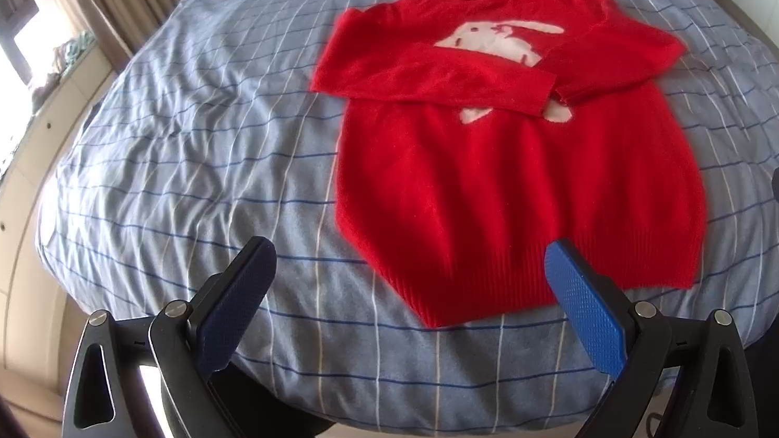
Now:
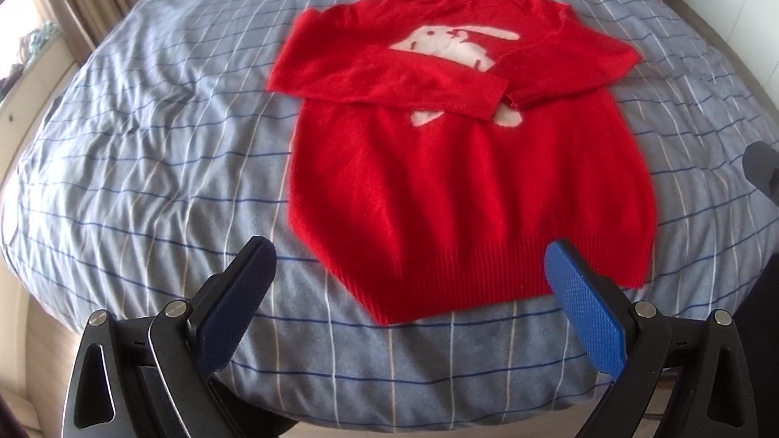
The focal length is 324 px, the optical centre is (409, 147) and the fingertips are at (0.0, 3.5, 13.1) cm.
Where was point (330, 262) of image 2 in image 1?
[378, 263]
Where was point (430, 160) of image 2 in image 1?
[480, 158]
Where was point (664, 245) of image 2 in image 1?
[713, 244]
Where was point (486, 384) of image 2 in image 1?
[532, 388]
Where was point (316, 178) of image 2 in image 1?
[363, 178]
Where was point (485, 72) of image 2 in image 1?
[532, 67]
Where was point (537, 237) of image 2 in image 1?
[589, 235]
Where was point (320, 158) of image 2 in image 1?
[367, 157]
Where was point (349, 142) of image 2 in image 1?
[397, 141]
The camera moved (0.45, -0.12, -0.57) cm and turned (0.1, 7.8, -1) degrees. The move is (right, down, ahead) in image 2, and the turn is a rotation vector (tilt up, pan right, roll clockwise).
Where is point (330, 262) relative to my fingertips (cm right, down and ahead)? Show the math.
Match in image 1: (378, 263)
Lens distortion: small
Corrected for the turn = (378, 263) rotated by (-0.1, -7.8, 1) degrees = (330, 265)
Disparity in y = 265 − 262 = 3 px, too small to triangulate
Depth ≈ 21.5 cm
Right of the camera ≈ -5.6 cm
Down from the camera ≈ 8.2 cm
Offset = (right, down, depth) − fingertips = (-5.6, 8.2, 21.5) − (0.0, 3.5, 13.1) = (-5.6, 4.7, 8.4) cm
Between the fingers? no
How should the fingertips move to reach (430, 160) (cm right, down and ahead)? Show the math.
Match in image 1: (480, 158)
Lens distortion: small
Corrected for the turn = (480, 158) rotated by (-0.1, -7.8, 1) degrees = (435, 159)
Disparity in x = 435 − 430 = 5 px, too small to triangulate
Depth ≈ 26.8 cm
Right of the camera = (x − centre x) × depth ÷ focal length = (430 − 409) × 26.8 ÷ 324 = 1.7 cm
Down from the camera = (y − centre y) × depth ÷ focal length = (160 − 147) × 26.8 ÷ 324 = 1.1 cm
Offset = (right, down, depth) − fingertips = (1.7, 1.1, 26.8) − (0.0, 3.5, 13.1) = (1.7, -2.4, 13.7) cm
Between the fingers? no
